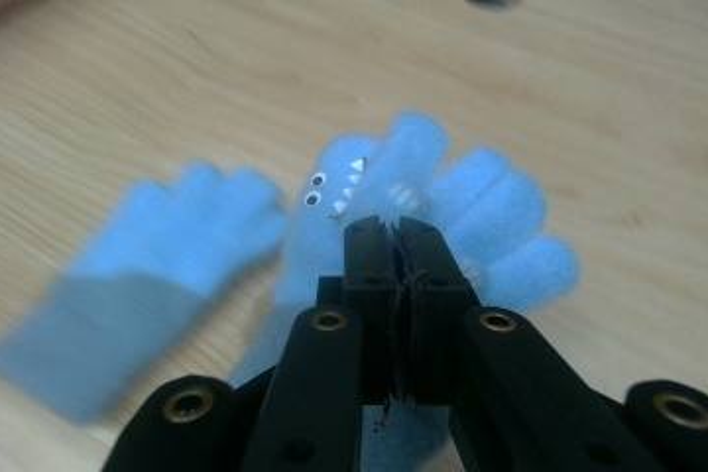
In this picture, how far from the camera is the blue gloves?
About 19.2 cm.
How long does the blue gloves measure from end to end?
around 12.8 cm
